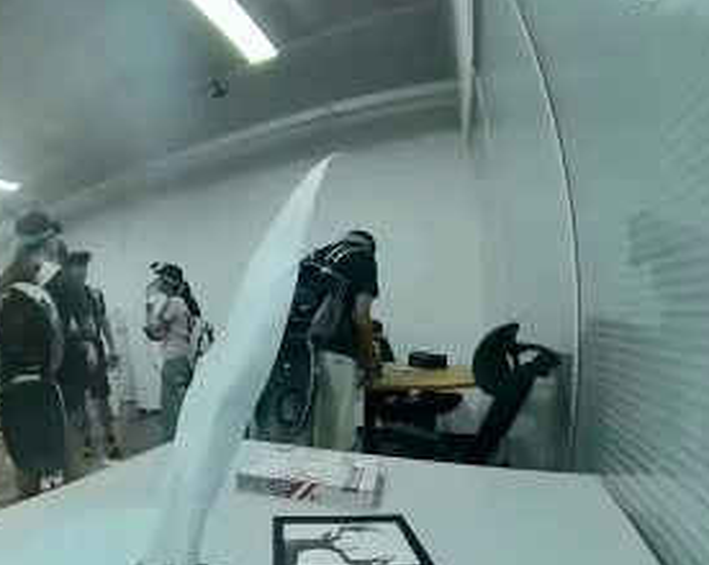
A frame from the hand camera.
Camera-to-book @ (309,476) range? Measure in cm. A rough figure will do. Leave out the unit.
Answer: 64
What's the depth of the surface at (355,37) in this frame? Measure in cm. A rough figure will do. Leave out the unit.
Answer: 327
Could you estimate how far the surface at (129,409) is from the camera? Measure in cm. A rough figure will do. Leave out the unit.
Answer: 386
